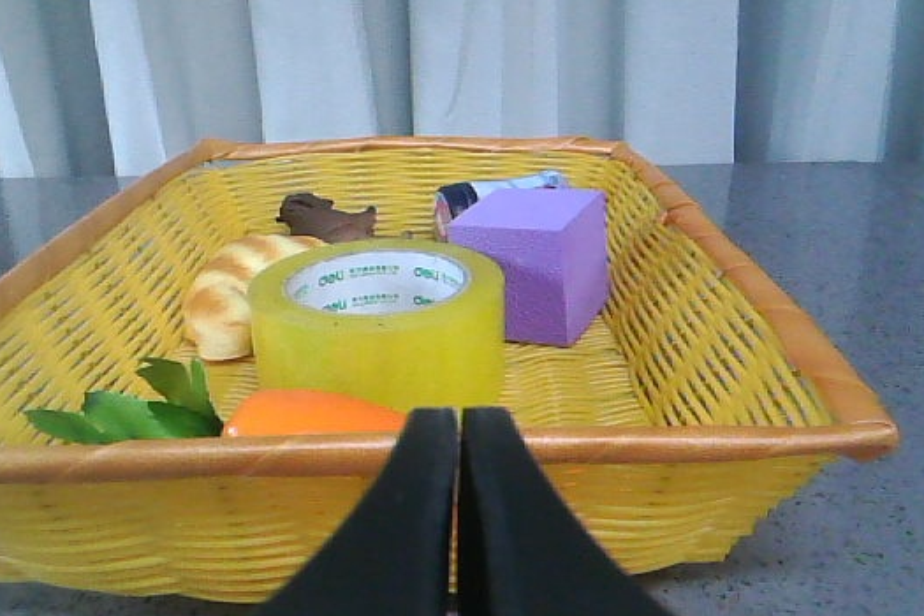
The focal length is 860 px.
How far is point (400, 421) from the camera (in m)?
0.286
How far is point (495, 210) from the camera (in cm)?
42.6
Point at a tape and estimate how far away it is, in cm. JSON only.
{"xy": [389, 322], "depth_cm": 32.9}
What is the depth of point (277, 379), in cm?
34.6
